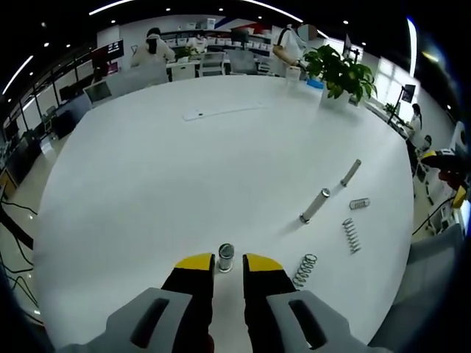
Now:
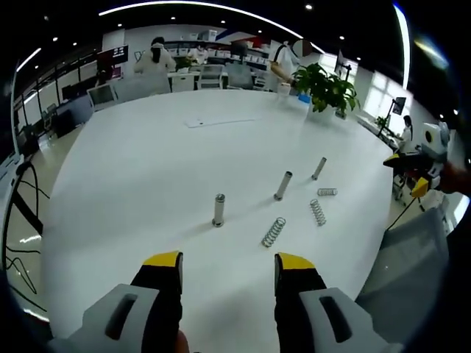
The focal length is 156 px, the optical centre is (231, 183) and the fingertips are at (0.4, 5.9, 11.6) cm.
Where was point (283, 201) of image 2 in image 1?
[311, 222]
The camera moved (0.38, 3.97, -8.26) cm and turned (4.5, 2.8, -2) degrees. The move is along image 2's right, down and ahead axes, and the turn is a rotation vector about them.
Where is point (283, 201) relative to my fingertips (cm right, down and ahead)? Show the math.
Same point in image 1: (311, 222)
Lens distortion: too large to triangulate
Depth by eye ~ 27.1 cm
Right of the camera ~ 9.4 cm
Down from the camera ~ 3.2 cm
From the fingertips = (right, down, depth) - fingertips = (9.4, 3.2, 27.1) - (0.4, 5.9, 11.6) = (9.0, -2.7, 15.5) cm
Between the fingers? no
